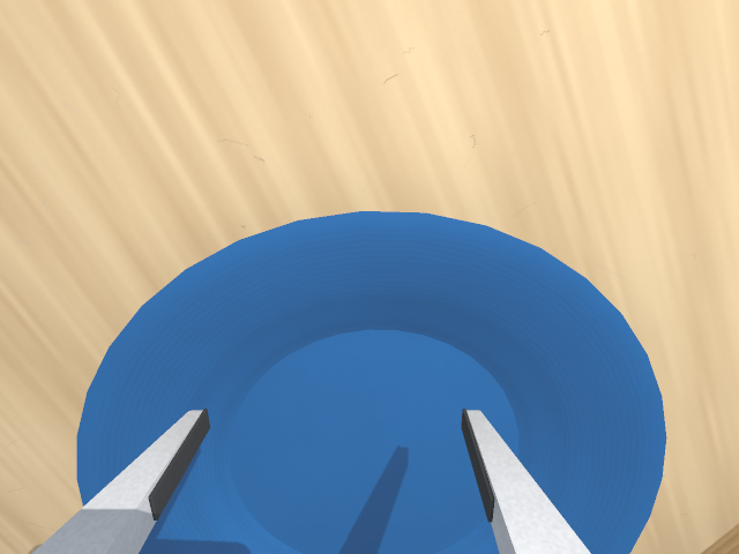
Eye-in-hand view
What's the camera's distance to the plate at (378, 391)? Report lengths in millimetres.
Estimated at 114 millimetres.

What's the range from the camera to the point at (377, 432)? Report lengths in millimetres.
I'd estimate 118 millimetres.

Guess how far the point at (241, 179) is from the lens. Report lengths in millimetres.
Close to 99 millimetres.

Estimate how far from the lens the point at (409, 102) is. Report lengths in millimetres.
The depth is 95 millimetres.

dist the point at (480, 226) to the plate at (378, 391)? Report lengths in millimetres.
~54 millimetres

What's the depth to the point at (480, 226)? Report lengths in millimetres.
Somewhere near 87 millimetres.

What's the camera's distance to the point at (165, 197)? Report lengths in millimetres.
It's about 99 millimetres away.

